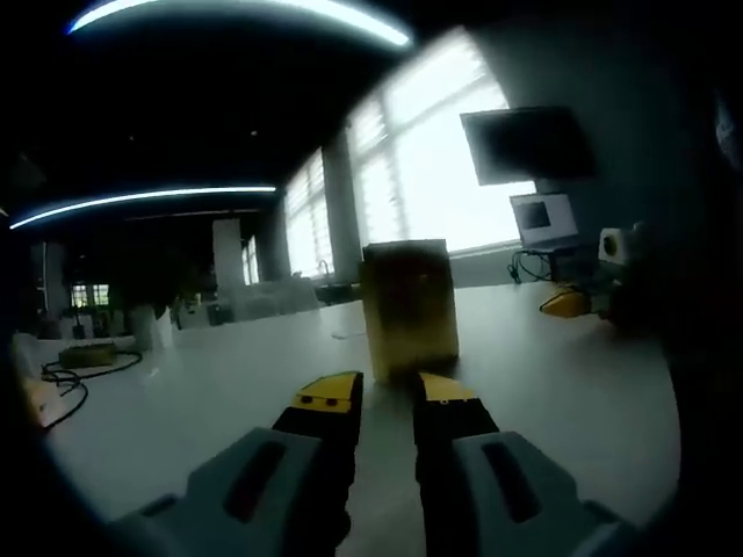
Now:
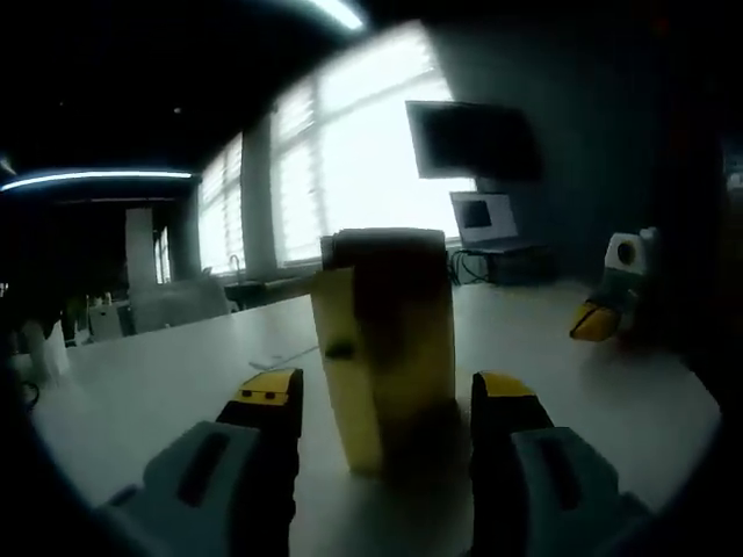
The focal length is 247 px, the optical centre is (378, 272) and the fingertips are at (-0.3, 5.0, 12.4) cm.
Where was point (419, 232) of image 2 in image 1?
[428, 243]
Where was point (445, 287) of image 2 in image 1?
[449, 289]
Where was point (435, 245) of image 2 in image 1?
[439, 253]
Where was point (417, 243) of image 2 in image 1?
[425, 252]
